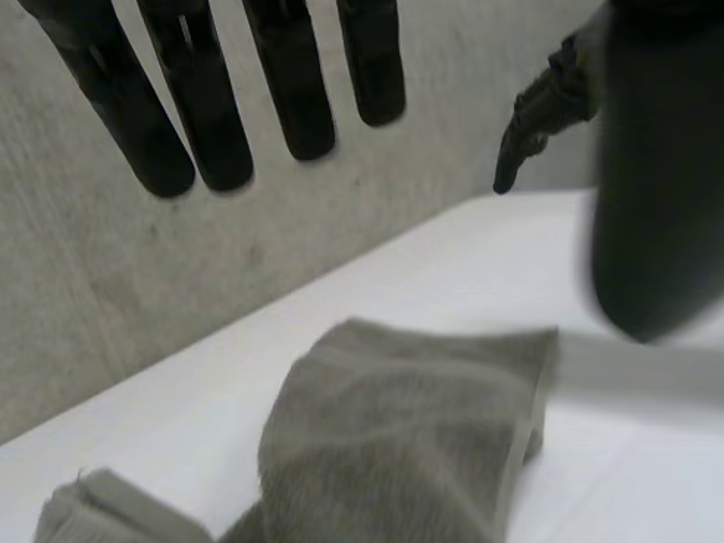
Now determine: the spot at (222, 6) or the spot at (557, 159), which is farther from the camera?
spot at (557, 159)
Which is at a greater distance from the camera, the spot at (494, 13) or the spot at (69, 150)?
spot at (494, 13)
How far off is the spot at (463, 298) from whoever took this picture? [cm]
59.6
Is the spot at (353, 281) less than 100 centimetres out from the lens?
yes
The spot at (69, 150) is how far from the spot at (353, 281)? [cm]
37.4
